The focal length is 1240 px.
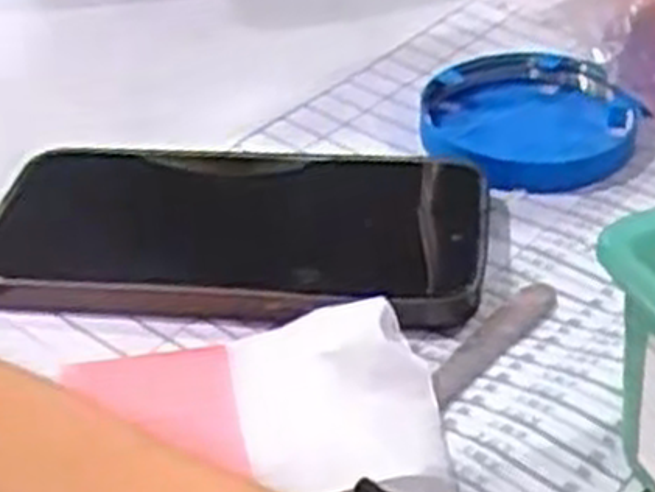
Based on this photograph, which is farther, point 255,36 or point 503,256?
point 255,36

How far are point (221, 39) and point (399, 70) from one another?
84mm

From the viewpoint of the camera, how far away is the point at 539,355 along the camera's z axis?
14.13 inches

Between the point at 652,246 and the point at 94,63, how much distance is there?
0.32 metres

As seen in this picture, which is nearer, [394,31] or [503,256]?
[503,256]

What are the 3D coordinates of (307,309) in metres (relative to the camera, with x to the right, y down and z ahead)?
(-0.006, 0.019, 0.368)

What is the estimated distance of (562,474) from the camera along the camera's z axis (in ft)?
1.04

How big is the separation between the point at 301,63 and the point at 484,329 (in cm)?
19.8

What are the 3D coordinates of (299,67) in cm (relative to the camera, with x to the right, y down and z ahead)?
(-1.2, -7.5, 52.5)

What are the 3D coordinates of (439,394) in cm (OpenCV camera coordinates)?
(3.1, 4.1, 34.1)

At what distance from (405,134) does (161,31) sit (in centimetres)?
14.5

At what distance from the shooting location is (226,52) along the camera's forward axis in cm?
53.9

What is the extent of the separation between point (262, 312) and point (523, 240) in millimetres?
94

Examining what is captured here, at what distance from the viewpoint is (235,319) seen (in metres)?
0.38

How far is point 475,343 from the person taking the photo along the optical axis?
0.36 m

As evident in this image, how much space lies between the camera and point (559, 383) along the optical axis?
0.34 metres

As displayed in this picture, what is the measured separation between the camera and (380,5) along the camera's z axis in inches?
22.26

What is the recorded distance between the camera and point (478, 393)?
344 mm

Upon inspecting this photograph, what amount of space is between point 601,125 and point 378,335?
0.537 feet

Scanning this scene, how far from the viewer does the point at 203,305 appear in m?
0.38
